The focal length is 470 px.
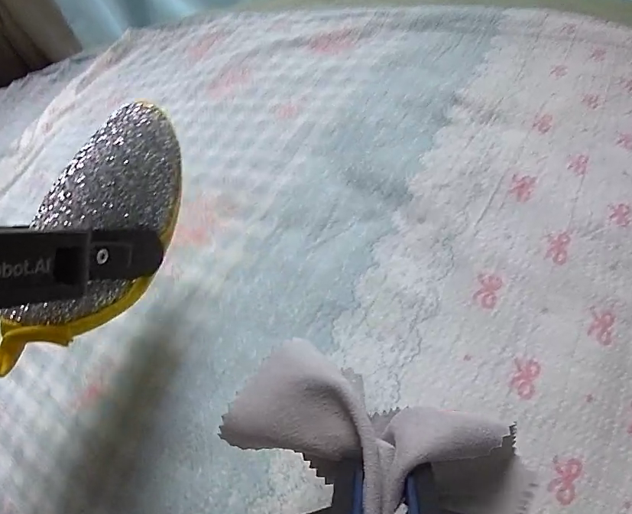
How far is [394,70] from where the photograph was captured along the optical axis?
0.298 m

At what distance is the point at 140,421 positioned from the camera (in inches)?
7.50

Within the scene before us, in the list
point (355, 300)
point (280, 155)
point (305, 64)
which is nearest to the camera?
point (355, 300)

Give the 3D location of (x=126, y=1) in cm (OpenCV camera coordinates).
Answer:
(-44.1, -60.0, 90.1)

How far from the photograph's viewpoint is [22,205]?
0.381 metres

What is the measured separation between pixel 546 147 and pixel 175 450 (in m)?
0.223

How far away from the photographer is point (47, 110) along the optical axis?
0.532 m

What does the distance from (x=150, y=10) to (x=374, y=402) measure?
1031 mm

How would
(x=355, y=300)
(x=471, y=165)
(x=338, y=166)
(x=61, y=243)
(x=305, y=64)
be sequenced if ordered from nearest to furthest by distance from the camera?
(x=61, y=243) → (x=355, y=300) → (x=471, y=165) → (x=338, y=166) → (x=305, y=64)

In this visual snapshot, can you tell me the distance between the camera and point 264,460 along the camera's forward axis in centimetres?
16.0

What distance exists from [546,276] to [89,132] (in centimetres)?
42.1

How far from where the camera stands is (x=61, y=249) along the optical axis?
0.109 m

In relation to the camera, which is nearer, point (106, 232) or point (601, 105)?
point (106, 232)

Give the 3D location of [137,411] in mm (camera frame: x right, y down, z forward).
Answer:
(-83, 66, 194)

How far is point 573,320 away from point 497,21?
265 millimetres

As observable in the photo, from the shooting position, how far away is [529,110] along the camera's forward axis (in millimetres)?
237

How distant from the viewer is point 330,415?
0.345 ft

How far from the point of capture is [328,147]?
0.866 ft

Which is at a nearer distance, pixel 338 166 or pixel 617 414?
pixel 617 414

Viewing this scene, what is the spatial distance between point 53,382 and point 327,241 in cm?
16.7

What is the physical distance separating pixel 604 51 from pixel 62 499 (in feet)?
1.352

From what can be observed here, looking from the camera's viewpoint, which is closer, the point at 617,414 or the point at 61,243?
the point at 61,243

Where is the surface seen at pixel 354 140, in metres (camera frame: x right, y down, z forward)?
(0.020, -0.066, 0.261)
